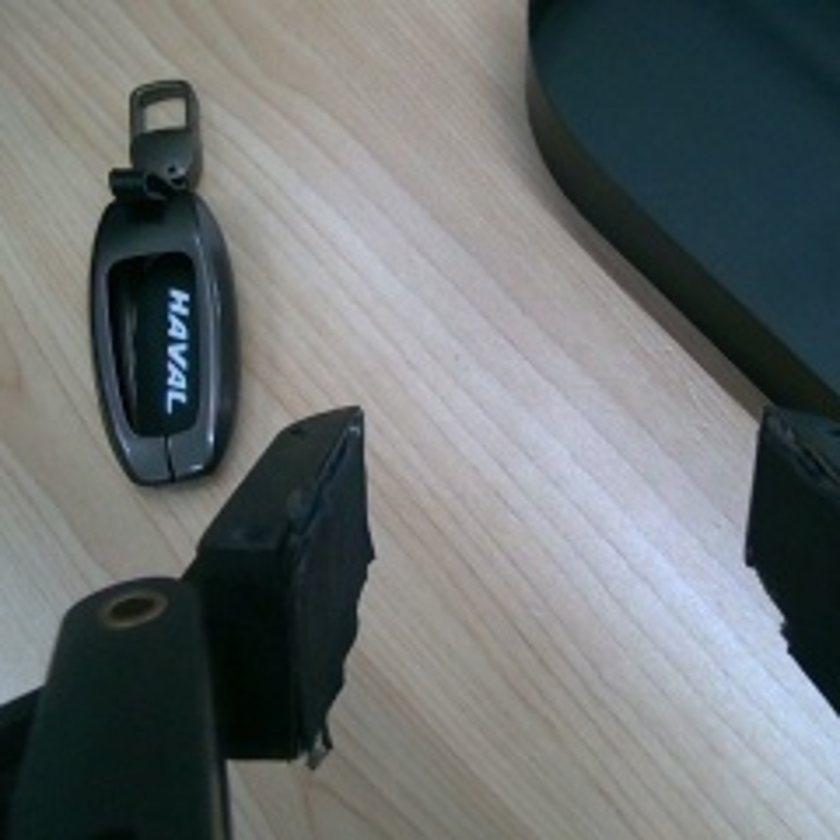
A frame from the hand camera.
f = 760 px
How wide must the gripper open to fit around the car key fob?
Options: 10.5 cm | 3.8 cm | 6.3 cm
3.8 cm
Tell me the distance from the viewpoint to the car key fob.
Options: 21.8 cm | 10.8 cm | 5.3 cm
21.8 cm
